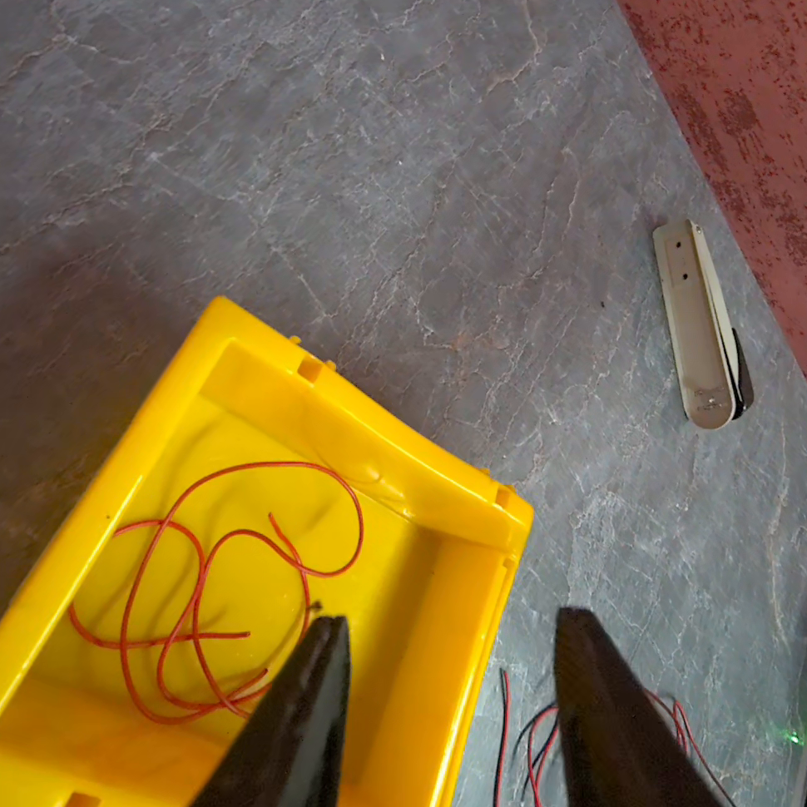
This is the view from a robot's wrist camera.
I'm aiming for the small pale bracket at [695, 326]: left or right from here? right
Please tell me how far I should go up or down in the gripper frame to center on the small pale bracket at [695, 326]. down 4.5 inches
